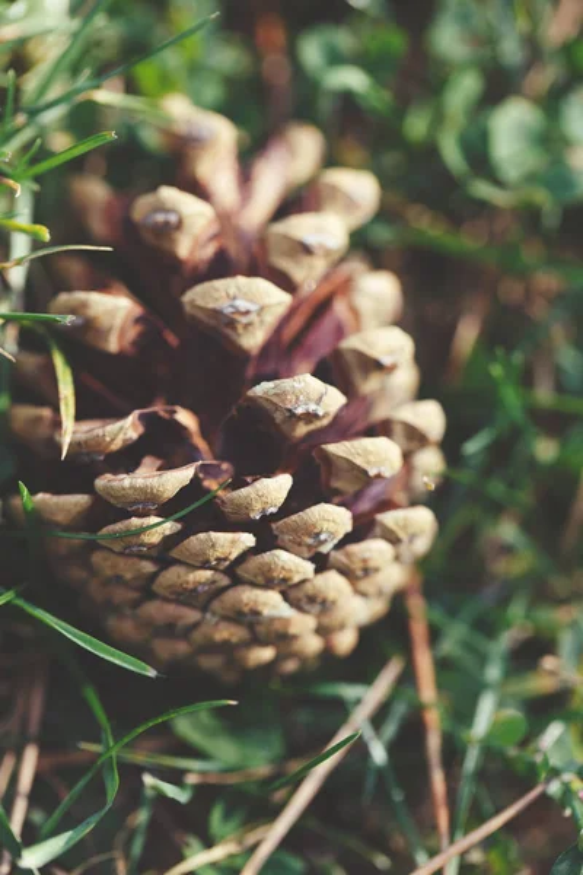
Q: The green leaf at 79,831 — depth?
A: Approximately 17.3cm.
Q: What depth would a depth sensor at the camera report for the pine cone at 238,411?
A: Approximately 17.7cm.
Q: Please estimate how far the green leaf at 79,831 lies from the twig at 429,703.
A: Approximately 5.9cm.
Q: What's the depth of the twig at 429,703 in this frame?
A: Approximately 20.4cm.
Q: Along the viewing direction, how far away is the surface at 545,120?
A: Approximately 23.8cm.
Q: How much distance lies between the pine cone at 238,411 and the surface at 545,120, point to point?
A: Approximately 9.8cm.
Q: How far away from the viewer does the surface at 282,244 sit?
A: Approximately 18.6cm.
Q: From the surface at 251,41, how far is the surface at 394,6?
A: Approximately 2.9cm.
